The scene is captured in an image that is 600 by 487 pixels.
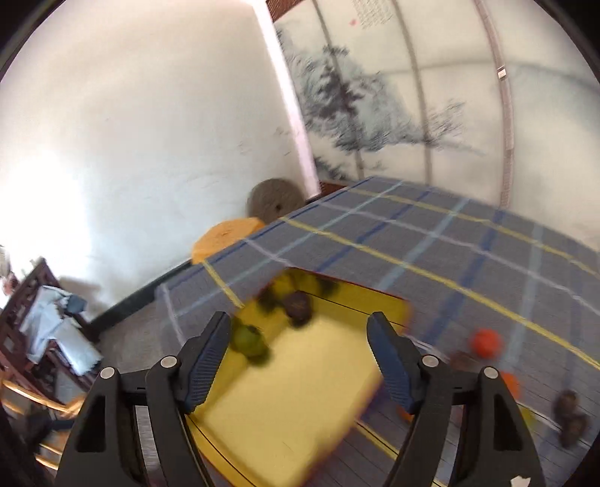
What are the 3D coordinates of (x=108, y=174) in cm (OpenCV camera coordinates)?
(-123.4, -52.3, 106.1)

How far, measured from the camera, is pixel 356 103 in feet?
3.631

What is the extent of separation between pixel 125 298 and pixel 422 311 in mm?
1899

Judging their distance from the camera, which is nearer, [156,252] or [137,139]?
[137,139]

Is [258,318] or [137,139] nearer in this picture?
[258,318]

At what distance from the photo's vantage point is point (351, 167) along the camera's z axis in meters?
1.442

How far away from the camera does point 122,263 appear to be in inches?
52.39

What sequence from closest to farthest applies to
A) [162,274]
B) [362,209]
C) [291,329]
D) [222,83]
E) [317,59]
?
[291,329], [362,209], [317,59], [222,83], [162,274]

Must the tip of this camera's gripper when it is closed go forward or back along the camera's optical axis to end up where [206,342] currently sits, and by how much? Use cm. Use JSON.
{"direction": "back", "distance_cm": 4.6}

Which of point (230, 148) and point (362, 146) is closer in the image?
point (362, 146)

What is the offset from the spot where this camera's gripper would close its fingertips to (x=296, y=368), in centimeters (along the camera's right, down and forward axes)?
(-0.3, 9.2, 10.9)

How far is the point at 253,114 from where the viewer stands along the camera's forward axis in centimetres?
145.0

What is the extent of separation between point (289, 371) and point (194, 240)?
1.566 meters

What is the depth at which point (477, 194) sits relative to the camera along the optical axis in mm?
710

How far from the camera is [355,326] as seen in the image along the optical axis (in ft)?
0.872

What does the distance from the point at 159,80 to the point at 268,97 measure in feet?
2.717

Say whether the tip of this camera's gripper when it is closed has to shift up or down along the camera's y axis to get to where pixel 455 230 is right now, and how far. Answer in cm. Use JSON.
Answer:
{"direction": "up", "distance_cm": 8.2}

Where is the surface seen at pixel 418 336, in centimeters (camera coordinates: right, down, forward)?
(13.9, 9.5, 22.9)

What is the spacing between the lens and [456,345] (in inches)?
7.87

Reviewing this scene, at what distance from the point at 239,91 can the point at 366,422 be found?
1.815 meters

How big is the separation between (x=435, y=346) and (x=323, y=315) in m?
0.149

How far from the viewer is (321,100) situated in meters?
1.288

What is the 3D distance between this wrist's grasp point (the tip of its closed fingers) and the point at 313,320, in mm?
170

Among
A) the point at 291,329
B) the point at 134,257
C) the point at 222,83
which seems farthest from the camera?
the point at 134,257

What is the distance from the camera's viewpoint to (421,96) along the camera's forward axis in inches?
30.69

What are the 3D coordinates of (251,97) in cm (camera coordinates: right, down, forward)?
(-34.1, -114.4, 138.3)

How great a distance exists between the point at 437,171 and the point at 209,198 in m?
1.451
